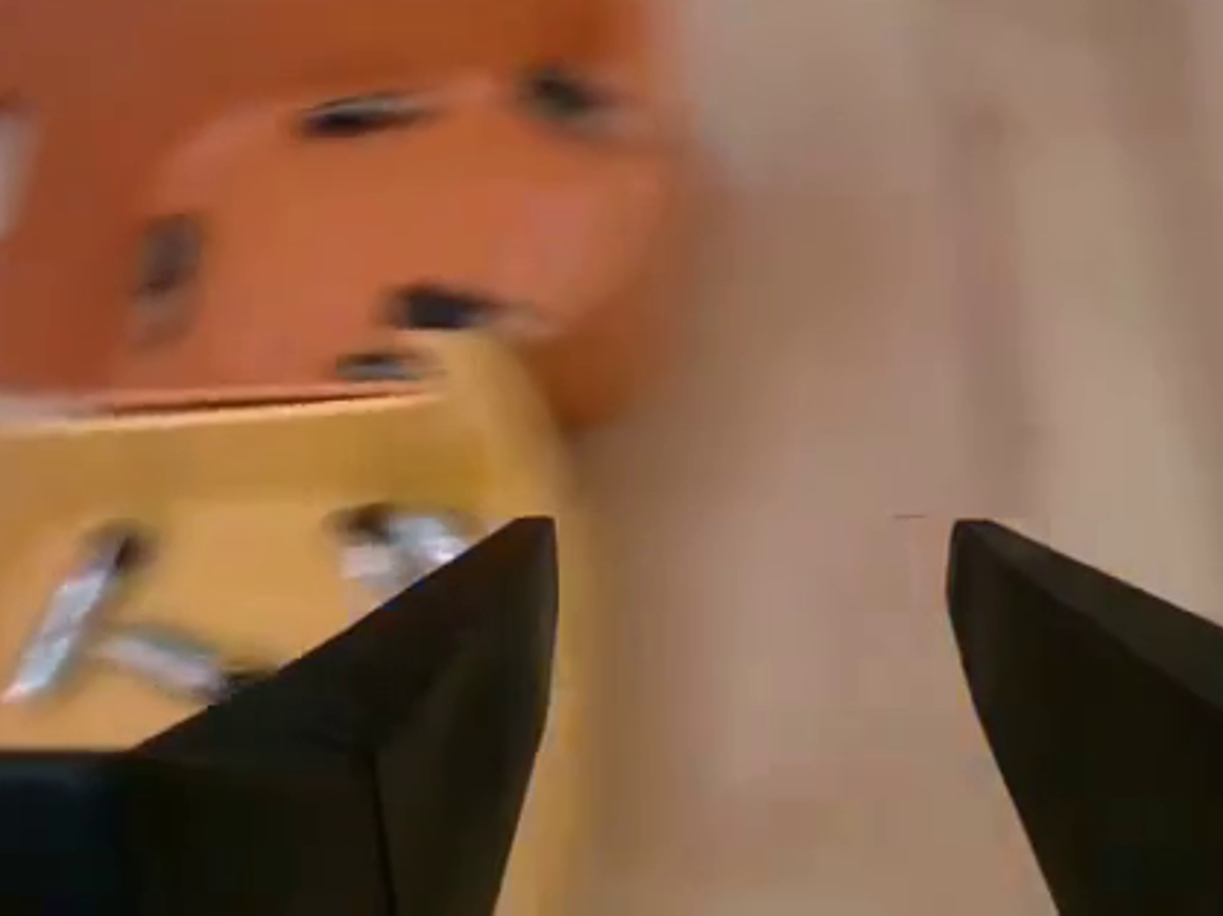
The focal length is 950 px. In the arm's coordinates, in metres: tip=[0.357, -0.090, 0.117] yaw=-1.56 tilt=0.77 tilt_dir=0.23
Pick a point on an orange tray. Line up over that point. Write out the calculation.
Orange tray: at (238, 209)
Where the gripper would land: (839, 684)
Offset right in the picture ~ -0.186 m
Offset up in the picture ~ 0.155 m
Picture right, in the arm's axes = (cos(yaw), sin(yaw)) = (cos(-1.56), sin(-1.56)) = (0.011, -1.000)
Picture up, in the arm's axes = (-sin(yaw), cos(yaw)) = (1.000, 0.011)
Move = offset right * picture right + offset up * picture up = -0.186 * (0.011, -1.000) + 0.155 * (1.000, 0.011) = (0.153, 0.188) m
Goal = tip + move = (0.357, -0.090) + (0.153, 0.188) = (0.510, 0.098) m
Length of the move = sqrt(0.153**2 + 0.188**2) = 0.242 m
Lined up to begin with (within 0.02 m)? 0.242 >= 0.02, so no
